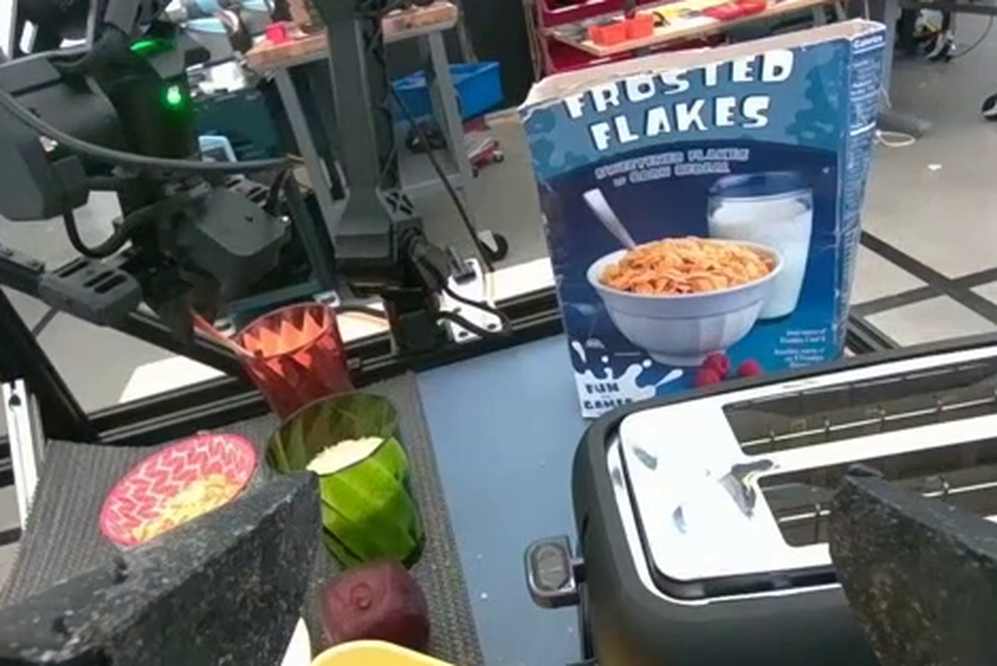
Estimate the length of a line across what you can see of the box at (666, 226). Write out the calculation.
True size ≈ 20.2 cm
Opposite edges: (549, 250), (863, 186)
Apparent size = sqrt((863 - 549)^2 + (250 - 186)^2) = 320 px
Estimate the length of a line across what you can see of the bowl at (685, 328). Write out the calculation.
True size ≈ 10.7 cm
Opposite edges: (609, 311), (766, 299)
Apparent size = sqrt((766 - 609)^2 + (311 - 299)^2) = 157 px
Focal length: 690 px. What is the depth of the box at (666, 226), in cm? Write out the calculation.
Depth = focal length * true size / apparent size = 690 * 20.2 / 320 = 43.6 cm
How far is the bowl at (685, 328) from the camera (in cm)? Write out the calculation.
Depth = focal length * true size / apparent size = 690 * 10.7 / 157 = 47.0 cm
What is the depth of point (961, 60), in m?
3.66
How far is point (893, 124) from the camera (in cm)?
314.6
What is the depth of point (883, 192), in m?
2.63
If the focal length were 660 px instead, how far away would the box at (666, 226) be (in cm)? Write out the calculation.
Depth = focal length * true size / apparent size = 660 * 20.2 / 320 = 41.7 cm
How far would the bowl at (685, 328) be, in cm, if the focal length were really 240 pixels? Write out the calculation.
Depth = focal length * true size / apparent size = 240 * 10.7 / 157 = 16.4 cm
